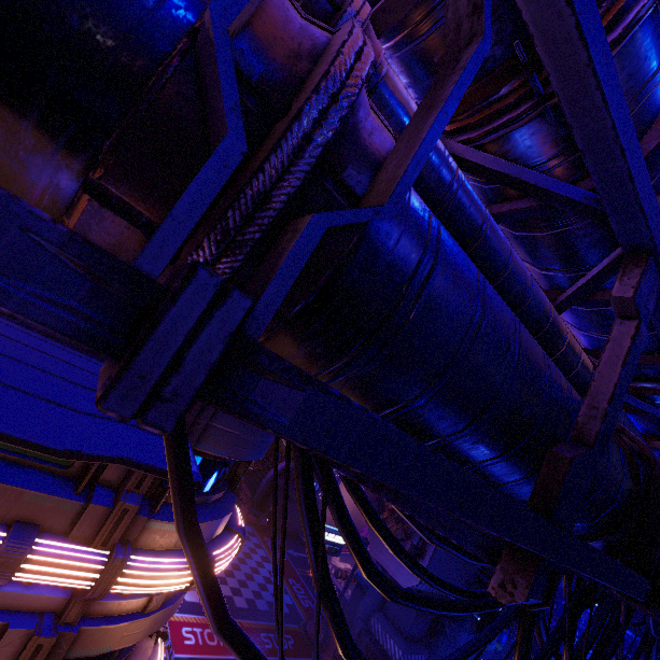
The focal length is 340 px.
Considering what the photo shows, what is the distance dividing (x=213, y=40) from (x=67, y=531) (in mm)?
9183

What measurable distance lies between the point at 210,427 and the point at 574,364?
7344mm

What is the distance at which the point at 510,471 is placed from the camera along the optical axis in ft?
8.12

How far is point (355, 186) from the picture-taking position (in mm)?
1255

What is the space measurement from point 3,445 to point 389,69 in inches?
358

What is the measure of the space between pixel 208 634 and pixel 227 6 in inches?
1054

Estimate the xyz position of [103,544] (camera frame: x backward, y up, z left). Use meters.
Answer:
(-7.09, -4.35, 4.58)

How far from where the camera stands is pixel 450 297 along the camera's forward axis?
67.0 inches

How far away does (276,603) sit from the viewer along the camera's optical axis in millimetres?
2688

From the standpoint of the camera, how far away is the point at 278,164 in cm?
97

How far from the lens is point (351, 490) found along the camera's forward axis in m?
2.81

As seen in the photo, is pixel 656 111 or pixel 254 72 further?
pixel 656 111

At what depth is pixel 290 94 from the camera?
3.44ft

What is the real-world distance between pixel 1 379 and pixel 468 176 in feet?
17.1

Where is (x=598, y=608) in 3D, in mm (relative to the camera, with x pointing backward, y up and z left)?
(-6657, -5456, -5253)

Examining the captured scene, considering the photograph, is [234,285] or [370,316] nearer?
[234,285]

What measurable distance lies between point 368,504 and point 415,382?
1664 millimetres

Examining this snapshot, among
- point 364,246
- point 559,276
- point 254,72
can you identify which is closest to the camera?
point 254,72

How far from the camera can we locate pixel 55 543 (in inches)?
260

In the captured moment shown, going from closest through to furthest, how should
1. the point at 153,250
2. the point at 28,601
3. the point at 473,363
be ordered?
the point at 153,250, the point at 473,363, the point at 28,601

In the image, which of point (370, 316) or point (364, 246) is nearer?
point (364, 246)

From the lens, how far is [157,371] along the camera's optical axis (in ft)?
2.38

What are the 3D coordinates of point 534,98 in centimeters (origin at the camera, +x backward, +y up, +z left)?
(-247, 168, -149)
